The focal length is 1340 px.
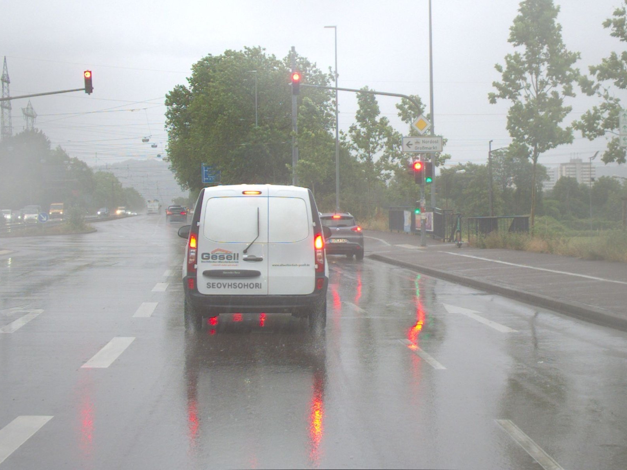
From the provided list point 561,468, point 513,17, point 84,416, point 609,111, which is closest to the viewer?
point 561,468

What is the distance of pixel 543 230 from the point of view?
44.1m

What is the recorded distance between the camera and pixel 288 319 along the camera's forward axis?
1576cm

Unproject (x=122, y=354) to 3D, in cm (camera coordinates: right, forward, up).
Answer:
(-195, 1375, -122)

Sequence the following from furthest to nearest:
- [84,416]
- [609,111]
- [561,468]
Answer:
1. [609,111]
2. [84,416]
3. [561,468]

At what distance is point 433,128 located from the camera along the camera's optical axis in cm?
5066

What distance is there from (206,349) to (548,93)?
101ft

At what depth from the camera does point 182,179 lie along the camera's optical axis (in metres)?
15.6

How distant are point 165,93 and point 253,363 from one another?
10.8 ft

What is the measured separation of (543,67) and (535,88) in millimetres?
772

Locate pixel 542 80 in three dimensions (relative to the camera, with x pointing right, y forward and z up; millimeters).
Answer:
(7590, 44354, 5095)

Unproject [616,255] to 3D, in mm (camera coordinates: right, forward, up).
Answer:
(7122, 31486, -484)

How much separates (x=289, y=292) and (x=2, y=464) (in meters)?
7.94

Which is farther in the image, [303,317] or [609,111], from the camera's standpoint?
[609,111]

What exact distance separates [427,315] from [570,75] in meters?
11.5

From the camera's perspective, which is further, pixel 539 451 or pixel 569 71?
pixel 569 71

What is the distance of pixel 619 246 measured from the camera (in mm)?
31165

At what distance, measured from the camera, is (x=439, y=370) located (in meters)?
50.8

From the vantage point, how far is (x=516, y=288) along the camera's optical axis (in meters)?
23.4

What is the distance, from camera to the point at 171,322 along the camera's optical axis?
15.7 metres

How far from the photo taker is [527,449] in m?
8.56

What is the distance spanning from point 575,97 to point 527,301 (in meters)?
24.7

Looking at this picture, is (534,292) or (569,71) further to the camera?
(569,71)
